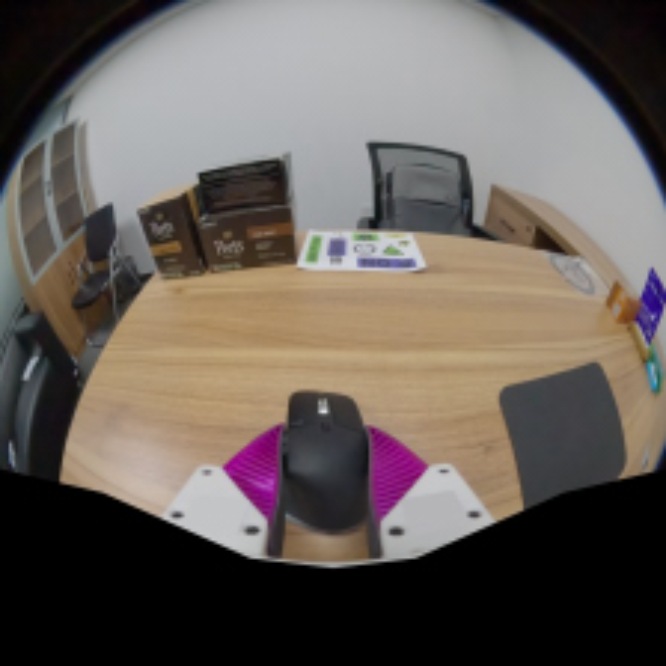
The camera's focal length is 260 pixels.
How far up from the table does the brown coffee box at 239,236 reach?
It's 9.3 centimetres tall.
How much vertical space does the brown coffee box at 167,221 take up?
It's 14.6 centimetres tall.
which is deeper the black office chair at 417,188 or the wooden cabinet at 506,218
The wooden cabinet is further.
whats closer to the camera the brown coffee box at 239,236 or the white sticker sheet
I'd say the brown coffee box.
